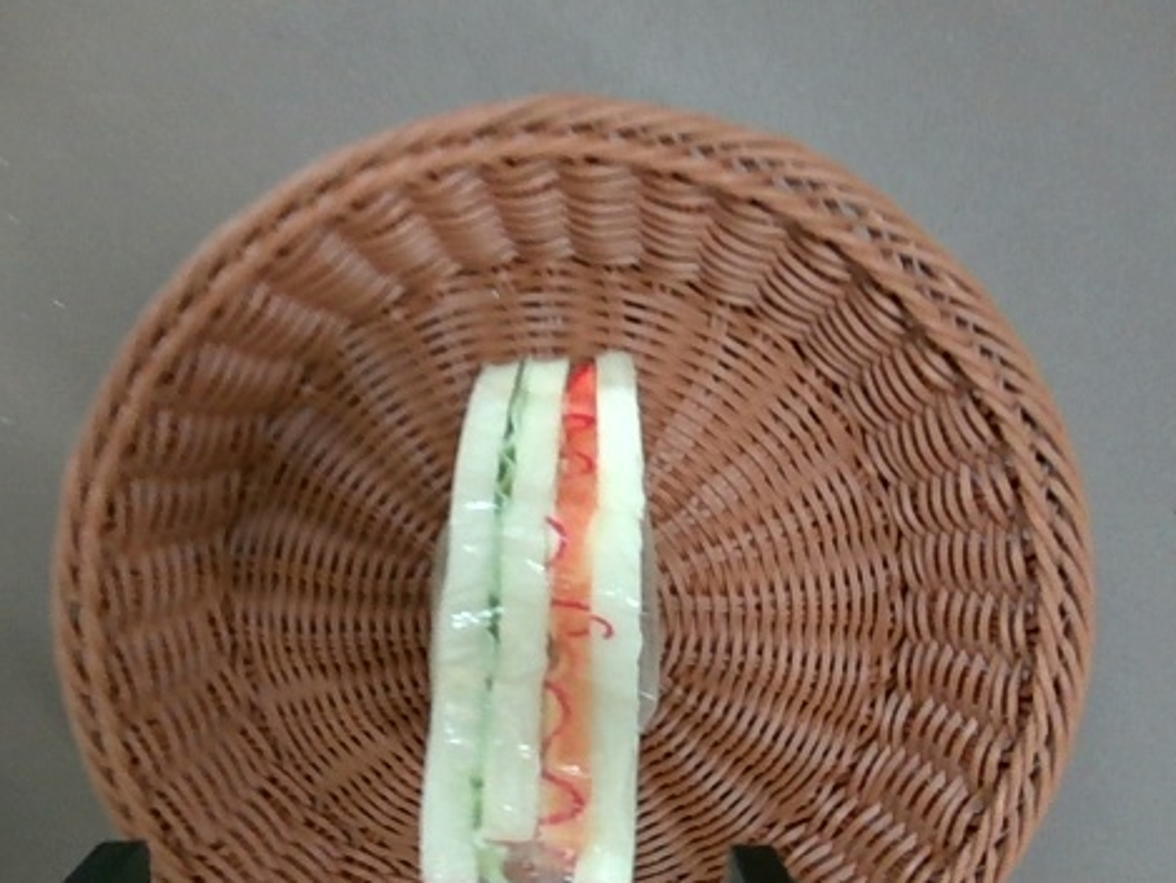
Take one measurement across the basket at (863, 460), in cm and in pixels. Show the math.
Real size ≈ 29.1 cm
Opposite edges: (120, 827), (1024, 352)
Apparent size = √((1024 − 120)² + (827 − 352)²) = 1021 px
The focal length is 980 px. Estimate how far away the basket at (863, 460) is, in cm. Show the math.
Depth = focal length × real size ÷ apparent size = 980 × 29.1 ÷ 1021 = 27.9 cm
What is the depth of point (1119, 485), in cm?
31.5
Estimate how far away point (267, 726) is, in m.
0.34
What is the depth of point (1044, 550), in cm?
25.7
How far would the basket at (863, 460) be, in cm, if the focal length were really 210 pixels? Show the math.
Depth = focal length × real size ÷ apparent size = 210 × 29.1 ÷ 1021 = 6.0 cm
